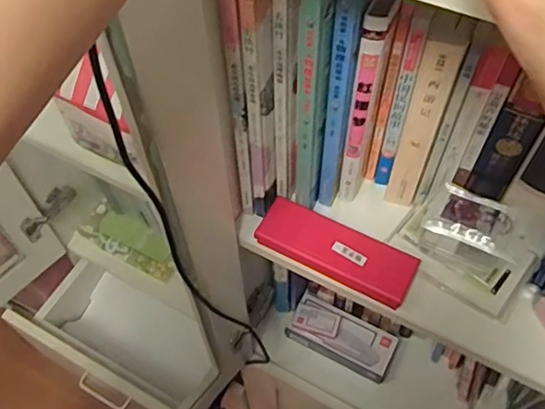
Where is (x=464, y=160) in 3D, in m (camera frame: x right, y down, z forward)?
(0.199, -0.045, 0.585)

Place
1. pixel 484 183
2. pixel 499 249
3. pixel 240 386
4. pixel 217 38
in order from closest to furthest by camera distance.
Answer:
pixel 217 38, pixel 499 249, pixel 484 183, pixel 240 386

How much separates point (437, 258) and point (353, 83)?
210 mm

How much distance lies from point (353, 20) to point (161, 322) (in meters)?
0.93

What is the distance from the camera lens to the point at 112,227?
3.356 ft

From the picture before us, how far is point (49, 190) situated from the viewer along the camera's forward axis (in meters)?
0.91

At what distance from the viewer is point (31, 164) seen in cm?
85.8

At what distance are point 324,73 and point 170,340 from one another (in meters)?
0.90

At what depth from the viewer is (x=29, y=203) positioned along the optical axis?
2.889ft

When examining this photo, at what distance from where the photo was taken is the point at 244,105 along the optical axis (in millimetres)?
476

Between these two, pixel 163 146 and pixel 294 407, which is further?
pixel 294 407

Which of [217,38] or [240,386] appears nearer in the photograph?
[217,38]

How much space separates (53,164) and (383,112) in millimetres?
569

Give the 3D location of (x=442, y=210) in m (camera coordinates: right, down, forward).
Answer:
(0.169, 0.006, 0.564)

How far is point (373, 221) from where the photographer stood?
64.9 centimetres

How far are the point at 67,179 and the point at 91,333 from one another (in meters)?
0.36

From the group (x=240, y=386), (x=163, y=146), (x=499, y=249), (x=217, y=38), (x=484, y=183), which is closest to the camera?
(x=217, y=38)

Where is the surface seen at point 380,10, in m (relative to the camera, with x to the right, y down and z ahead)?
(0.082, -0.147, 0.428)

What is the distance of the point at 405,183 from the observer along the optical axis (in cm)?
59.9

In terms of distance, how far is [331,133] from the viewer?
0.53m

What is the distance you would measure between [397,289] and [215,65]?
0.922 ft

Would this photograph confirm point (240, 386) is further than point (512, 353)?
Yes

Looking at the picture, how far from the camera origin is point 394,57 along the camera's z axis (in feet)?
1.63
